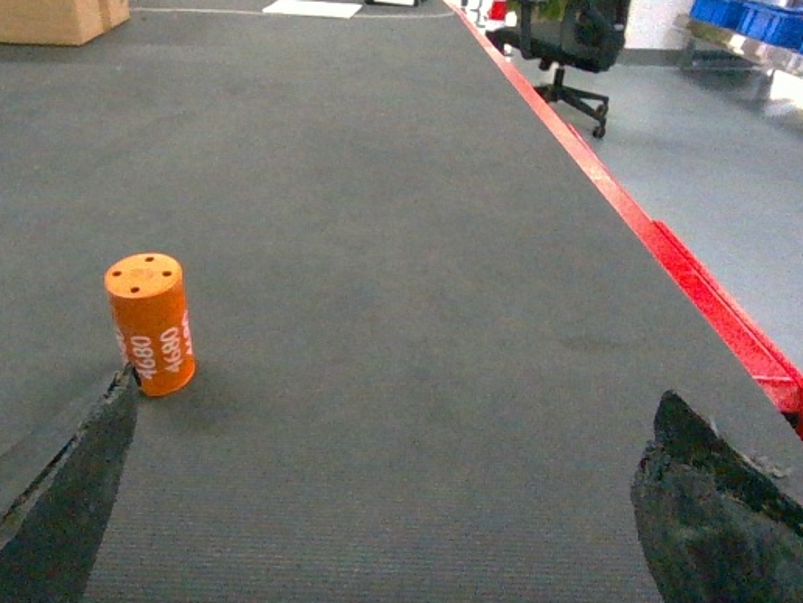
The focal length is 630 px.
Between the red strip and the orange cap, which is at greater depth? red strip
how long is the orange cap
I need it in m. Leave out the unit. 0.091
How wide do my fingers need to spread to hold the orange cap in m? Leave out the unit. 0.044
